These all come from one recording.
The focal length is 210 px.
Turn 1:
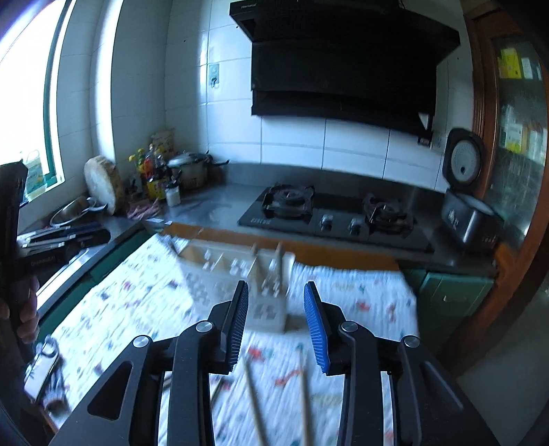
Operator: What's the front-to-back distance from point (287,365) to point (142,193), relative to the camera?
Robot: Roughly 63.1 centimetres.
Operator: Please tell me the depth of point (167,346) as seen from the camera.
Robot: About 6.4 centimetres from the camera.
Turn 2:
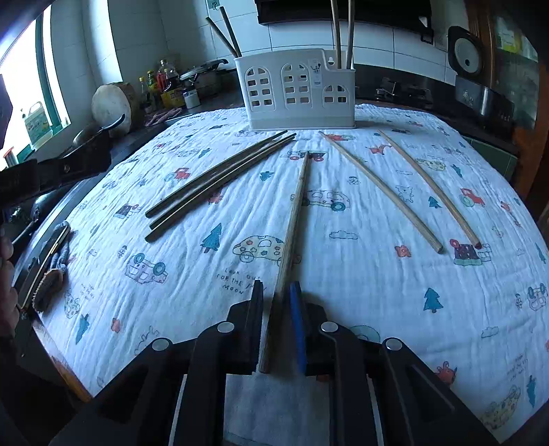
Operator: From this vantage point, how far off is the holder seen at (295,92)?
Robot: Approximately 29.6 centimetres.
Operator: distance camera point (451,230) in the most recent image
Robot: Its depth is about 14.2 centimetres.
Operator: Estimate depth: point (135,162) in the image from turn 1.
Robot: Somewhere near 91.4 centimetres.
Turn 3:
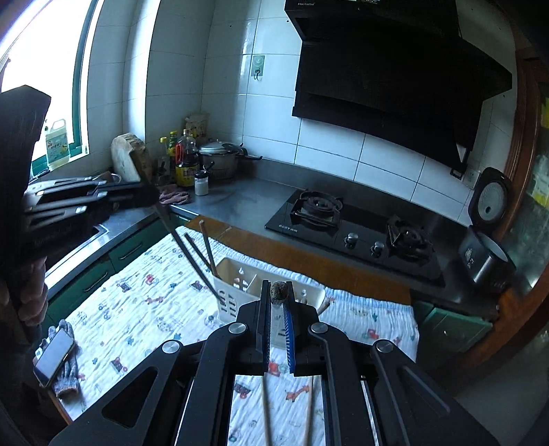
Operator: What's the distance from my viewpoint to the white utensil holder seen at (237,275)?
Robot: I'd say 40.5 centimetres.
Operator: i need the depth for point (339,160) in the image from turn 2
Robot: About 24.0 centimetres.
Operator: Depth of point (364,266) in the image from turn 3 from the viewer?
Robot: Approximately 66.3 centimetres.
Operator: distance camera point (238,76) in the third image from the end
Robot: Point (238,76) in the third image from the end sits about 93.4 centimetres away.
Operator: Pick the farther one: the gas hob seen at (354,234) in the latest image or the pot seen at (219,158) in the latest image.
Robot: The pot is more distant.
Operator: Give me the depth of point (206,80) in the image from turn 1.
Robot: I'd say 97.2 centimetres.
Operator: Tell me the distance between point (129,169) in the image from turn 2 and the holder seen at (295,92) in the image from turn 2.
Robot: I'd say 34.4 centimetres.
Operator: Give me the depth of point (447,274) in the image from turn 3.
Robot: Its depth is about 65.6 centimetres.
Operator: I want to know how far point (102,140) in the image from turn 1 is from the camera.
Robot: 80.5 centimetres, roughly.
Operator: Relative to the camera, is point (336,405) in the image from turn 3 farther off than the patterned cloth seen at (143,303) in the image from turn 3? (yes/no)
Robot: no
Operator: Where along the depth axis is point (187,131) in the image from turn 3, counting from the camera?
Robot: Roughly 87.8 centimetres.
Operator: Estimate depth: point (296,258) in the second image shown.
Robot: It's roughly 14.6 centimetres from the lens.
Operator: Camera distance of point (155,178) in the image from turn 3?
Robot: Depth: 89.9 centimetres.
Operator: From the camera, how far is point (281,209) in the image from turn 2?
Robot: Maybe 18.7 centimetres.
